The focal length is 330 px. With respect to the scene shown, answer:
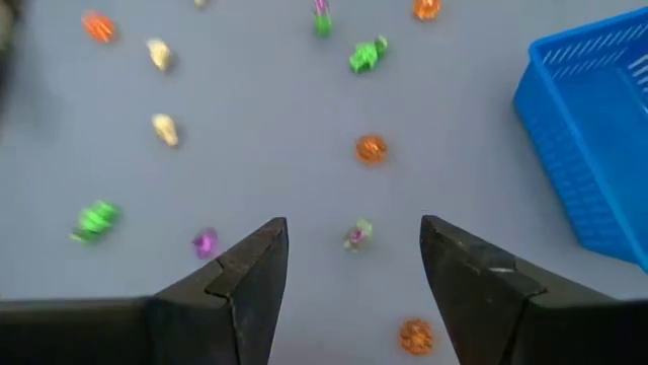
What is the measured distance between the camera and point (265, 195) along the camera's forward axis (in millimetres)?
261

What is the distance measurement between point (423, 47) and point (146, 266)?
0.959ft

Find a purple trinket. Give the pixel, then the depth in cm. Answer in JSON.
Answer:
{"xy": [206, 243], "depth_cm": 24.8}

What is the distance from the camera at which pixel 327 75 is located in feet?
0.933

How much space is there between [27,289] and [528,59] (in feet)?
1.467

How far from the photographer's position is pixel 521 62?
0.276 m

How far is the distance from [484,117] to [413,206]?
9.5 centimetres

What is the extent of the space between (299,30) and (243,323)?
0.286 m

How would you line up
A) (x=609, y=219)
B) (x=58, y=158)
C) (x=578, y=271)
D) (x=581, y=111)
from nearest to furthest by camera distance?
(x=609, y=219)
(x=578, y=271)
(x=581, y=111)
(x=58, y=158)

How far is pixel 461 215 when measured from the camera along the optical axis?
9.75 inches

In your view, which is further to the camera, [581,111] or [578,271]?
[581,111]

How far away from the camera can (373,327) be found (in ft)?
0.762

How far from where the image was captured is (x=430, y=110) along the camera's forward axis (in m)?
0.270

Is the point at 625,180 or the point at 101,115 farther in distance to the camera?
the point at 101,115

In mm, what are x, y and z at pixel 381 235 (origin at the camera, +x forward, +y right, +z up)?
(248, 44, -41)

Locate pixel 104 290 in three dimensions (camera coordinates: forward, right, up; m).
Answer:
(0.250, -0.168, -0.084)

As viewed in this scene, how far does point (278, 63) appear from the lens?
29.0 cm

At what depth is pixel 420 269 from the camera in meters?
0.240
